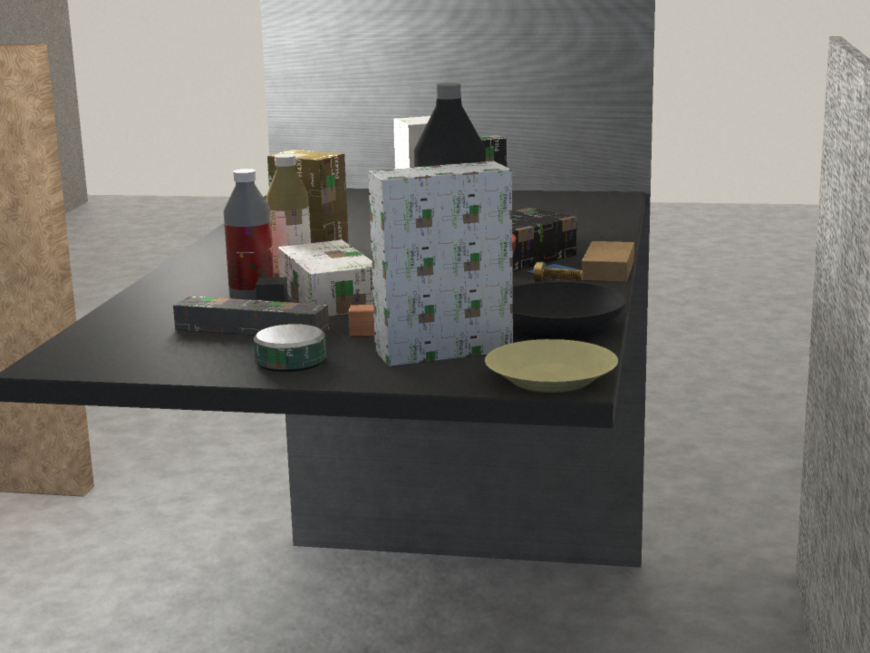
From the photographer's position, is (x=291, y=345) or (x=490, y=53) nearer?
(x=291, y=345)

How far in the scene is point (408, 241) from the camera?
4.989 feet

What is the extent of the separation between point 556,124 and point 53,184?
1164 mm

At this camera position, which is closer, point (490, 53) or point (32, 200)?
point (490, 53)

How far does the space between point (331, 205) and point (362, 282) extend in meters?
0.25

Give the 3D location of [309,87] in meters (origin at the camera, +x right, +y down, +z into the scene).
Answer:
(-0.243, -0.463, 2.564)

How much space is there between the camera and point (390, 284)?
1.53m

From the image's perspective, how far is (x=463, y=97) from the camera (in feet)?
8.25

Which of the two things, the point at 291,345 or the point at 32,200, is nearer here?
the point at 291,345

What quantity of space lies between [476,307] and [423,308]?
0.07 meters

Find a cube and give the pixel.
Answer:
(272, 289)

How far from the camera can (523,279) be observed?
75.47 inches

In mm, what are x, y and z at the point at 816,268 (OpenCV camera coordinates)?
(717, -108, 2489)

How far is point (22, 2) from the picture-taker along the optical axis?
18.943 feet

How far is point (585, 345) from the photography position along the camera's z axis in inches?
60.86

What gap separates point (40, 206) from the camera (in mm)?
2938

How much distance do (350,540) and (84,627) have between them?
22.95 inches

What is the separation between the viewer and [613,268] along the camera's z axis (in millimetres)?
1889
